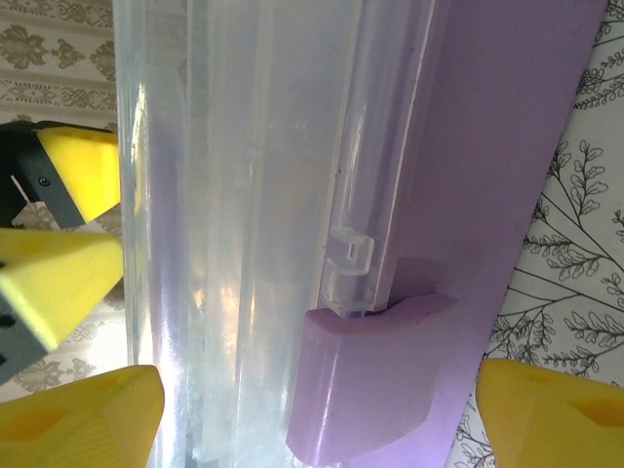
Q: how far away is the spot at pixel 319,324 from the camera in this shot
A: 91 millimetres.
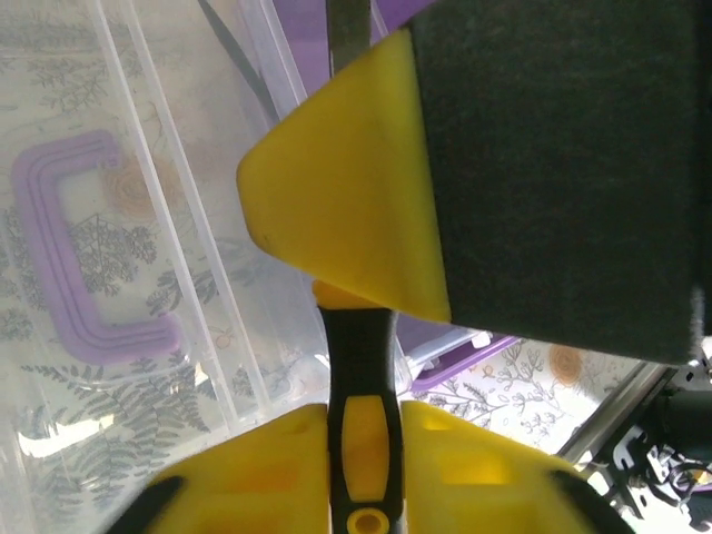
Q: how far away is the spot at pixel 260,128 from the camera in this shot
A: 302 millimetres.
